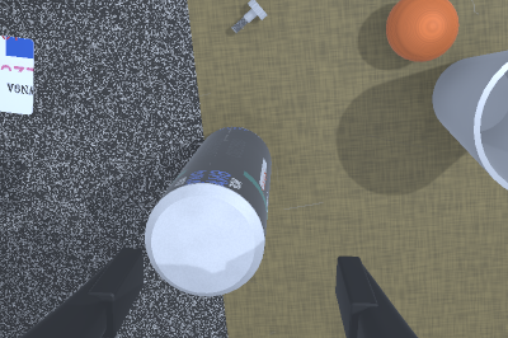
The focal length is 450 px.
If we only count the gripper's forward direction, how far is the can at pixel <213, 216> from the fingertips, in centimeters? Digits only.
4.0
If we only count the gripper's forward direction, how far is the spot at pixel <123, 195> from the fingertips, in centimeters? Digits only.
17.6
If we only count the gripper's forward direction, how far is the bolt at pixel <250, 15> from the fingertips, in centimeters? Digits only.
16.3
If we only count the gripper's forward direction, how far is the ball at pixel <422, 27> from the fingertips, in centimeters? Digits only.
13.0
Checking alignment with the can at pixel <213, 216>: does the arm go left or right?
left
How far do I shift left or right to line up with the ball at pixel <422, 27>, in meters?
right: 0.097
